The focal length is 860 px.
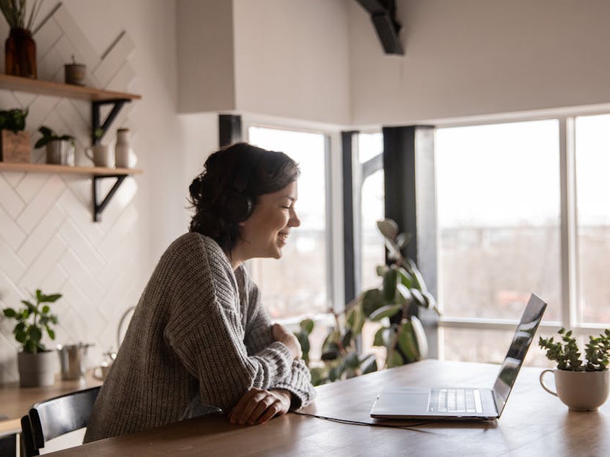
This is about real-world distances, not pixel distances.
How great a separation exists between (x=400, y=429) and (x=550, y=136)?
268 cm

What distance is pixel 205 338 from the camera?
179cm

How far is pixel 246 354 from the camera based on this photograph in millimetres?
1903

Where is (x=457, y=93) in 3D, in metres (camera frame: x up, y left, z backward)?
(0.63, -0.72, -4.08)

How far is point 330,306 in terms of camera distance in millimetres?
4556

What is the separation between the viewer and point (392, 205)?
4.42 metres

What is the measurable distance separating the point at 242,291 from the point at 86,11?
68.1 inches

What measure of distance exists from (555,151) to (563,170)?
0.11 metres

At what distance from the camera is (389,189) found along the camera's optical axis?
4.43 meters

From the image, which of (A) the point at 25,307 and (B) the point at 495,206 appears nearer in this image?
(A) the point at 25,307

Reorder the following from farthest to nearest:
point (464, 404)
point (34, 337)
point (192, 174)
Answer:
point (192, 174)
point (34, 337)
point (464, 404)

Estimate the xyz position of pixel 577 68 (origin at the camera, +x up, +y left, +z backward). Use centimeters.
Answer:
(69, -117, -377)

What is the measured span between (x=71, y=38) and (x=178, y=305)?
6.07ft

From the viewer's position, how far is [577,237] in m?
4.03

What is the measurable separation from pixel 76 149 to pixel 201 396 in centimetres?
174

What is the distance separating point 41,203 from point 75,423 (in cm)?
143

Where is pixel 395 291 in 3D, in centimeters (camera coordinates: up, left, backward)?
(-28, -41, -391)

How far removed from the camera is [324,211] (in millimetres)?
4590

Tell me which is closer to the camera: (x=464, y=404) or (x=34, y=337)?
(x=464, y=404)

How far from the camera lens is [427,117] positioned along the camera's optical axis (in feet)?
13.7

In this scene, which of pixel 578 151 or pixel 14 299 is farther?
pixel 578 151

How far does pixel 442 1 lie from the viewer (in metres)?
4.13

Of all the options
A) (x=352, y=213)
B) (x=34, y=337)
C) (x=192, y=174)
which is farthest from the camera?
(x=352, y=213)
